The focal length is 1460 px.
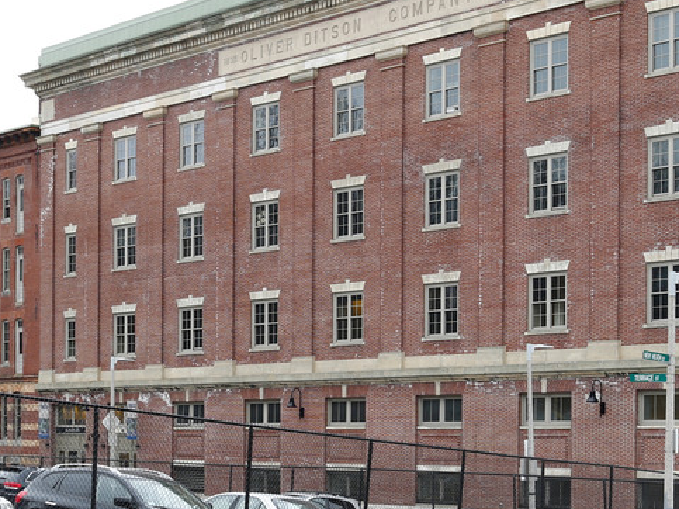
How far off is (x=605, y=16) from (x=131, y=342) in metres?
27.7

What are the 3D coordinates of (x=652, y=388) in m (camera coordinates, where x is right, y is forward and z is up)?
(9.95, 45.98, -4.26)

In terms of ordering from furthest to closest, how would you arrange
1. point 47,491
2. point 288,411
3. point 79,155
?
point 79,155 → point 288,411 → point 47,491

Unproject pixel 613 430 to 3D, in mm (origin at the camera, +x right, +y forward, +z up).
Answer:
(8823, 46727, -5681)

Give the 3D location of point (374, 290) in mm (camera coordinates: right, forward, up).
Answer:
(1322, 54714, -1341)

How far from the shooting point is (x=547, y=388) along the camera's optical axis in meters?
48.6

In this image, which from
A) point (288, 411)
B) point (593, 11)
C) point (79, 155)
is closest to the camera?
point (593, 11)

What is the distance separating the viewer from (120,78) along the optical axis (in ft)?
220

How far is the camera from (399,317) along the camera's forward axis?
5379 cm

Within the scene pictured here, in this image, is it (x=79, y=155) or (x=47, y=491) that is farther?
(x=79, y=155)

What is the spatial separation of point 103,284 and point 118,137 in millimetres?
6771

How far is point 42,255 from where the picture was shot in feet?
233

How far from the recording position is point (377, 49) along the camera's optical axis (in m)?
55.4

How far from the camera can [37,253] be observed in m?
73.2

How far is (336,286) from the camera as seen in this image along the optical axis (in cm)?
5606

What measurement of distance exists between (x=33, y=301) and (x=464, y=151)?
29746 mm

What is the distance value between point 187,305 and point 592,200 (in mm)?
21221

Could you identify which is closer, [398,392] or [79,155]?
[398,392]

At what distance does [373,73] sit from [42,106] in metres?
22.6

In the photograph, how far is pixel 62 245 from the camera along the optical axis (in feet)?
229

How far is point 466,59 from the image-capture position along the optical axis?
5242cm

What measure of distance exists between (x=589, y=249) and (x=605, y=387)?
457 centimetres
